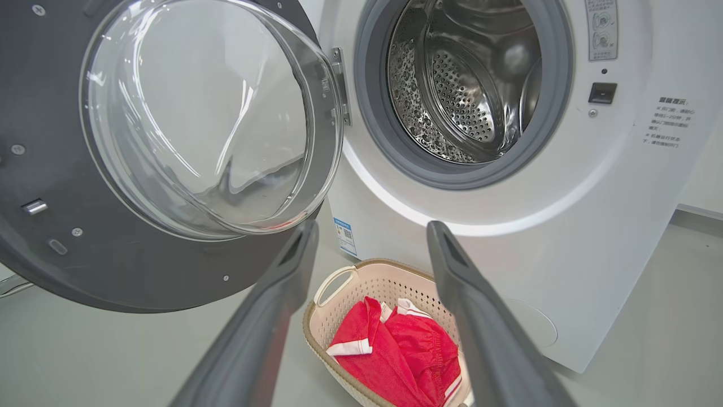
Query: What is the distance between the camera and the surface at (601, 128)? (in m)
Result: The depth is 0.294 metres.
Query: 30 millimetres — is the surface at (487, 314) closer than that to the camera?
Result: no
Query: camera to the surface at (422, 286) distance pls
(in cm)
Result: 53.7 centimetres, roughly.
